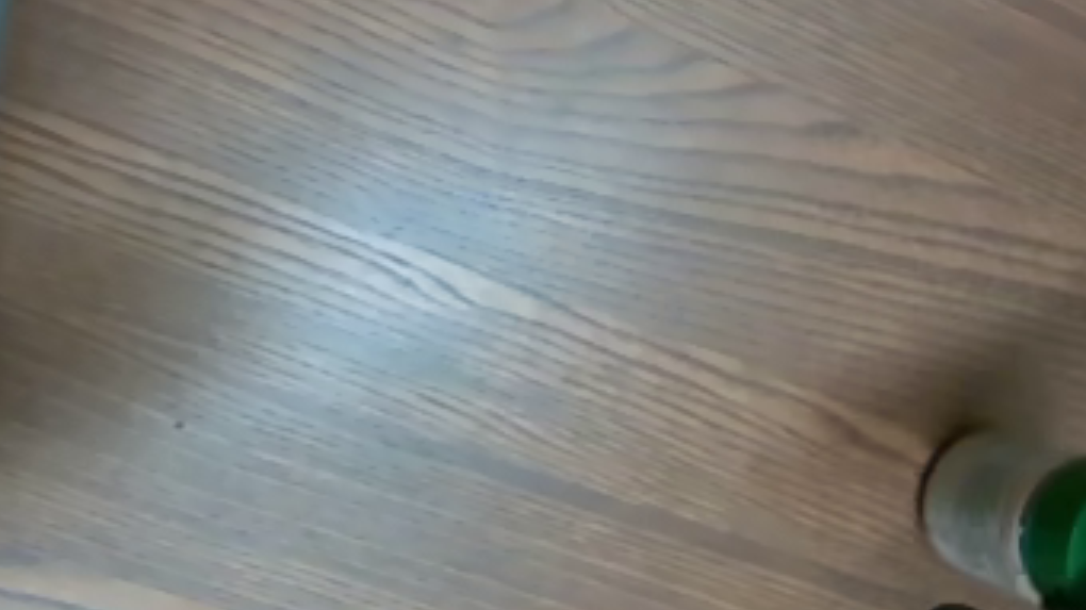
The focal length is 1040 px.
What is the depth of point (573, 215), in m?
0.438
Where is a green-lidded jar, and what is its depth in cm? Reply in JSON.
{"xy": [1065, 525], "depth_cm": 40.2}
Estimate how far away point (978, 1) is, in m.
0.475
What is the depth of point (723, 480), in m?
0.460
